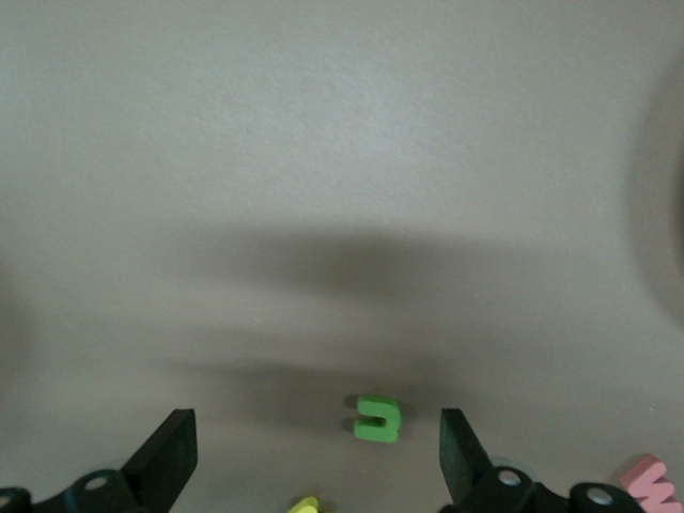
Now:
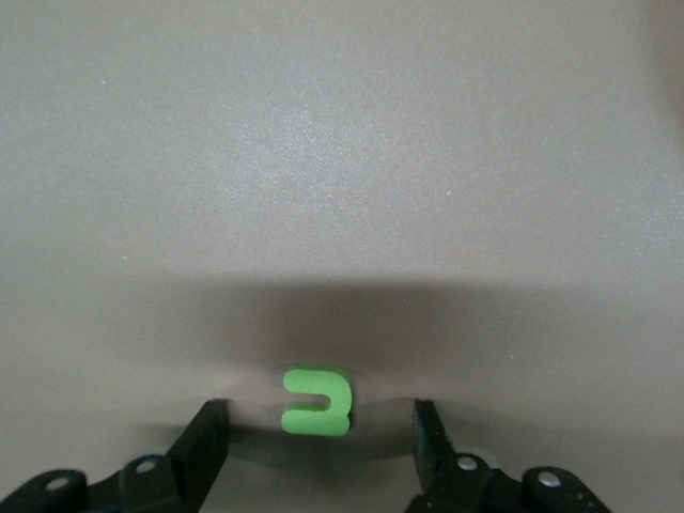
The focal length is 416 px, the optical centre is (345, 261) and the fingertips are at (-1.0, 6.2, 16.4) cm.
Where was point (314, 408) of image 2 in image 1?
[375, 424]
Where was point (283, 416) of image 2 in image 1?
[355, 428]
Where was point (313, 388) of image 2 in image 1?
[376, 413]
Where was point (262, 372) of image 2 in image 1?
[340, 395]
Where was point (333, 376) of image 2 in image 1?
[389, 406]
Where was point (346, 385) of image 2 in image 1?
[397, 411]
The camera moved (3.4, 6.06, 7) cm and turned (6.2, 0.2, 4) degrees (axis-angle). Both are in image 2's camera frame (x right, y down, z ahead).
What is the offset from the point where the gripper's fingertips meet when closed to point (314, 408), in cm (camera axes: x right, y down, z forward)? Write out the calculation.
In image 1: (375, 424)
Lens distortion: small
With the camera's turn undone = (375, 424) rotated by (-6.2, -0.2, -4) degrees = (388, 476)
Parallax in x = 388 - 314 = 74 px
Pixels from centre = 388 - 345 = 43 px
Depth = (focal length * move right - pixels from centre * move ahead) / parallax = (416 * 3.4 - 43 * 7) / 74 = (1414.4 - 301) / 74 = 1113.4 / 74 = 15.0 cm
Right of the camera = (x - centre x) * depth / focal length = (314 - 345) * 15.0 / 416 = -1.1 cm
Down from the camera = (y - centre y) * depth / focal length = (408 - 261) * 15.0 / 416 = 5.3 cm
From the fingertips = (right, down, depth) - fingertips = (-1.1, 5.3, 15.0) - (-1.0, 6.2, 16.4) = (-0.1, -0.9, -1.4) cm
Would the fingertips close on that exact spot? yes
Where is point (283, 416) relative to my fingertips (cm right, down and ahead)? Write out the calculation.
In image 1: (355, 428)
Lens distortion: small
With the camera's turn undone = (355, 428) rotated by (-6.2, -0.2, -4) degrees = (368, 482)
Parallax in x = 368 - 283 = 85 px
Pixels from centre = 368 - 345 = 23 px
Depth = (focal length * move right - pixels from centre * move ahead) / parallax = (416 * 3.4 - 23 * 7) / 85 = (1414.4 - 161) / 85 = 1253.4 / 85 = 14.7 cm
Right of the camera = (x - centre x) * depth / focal length = (283 - 345) * 14.7 / 416 = -2.2 cm
Down from the camera = (y - centre y) * depth / focal length = (416 - 261) * 14.7 / 416 = 5.5 cm
From the fingertips = (right, down, depth) - fingertips = (-2.2, 5.5, 14.7) - (-1.0, 6.2, 16.4) = (-1.2, -0.7, -1.7) cm
Would the fingertips close on that exact spot? yes
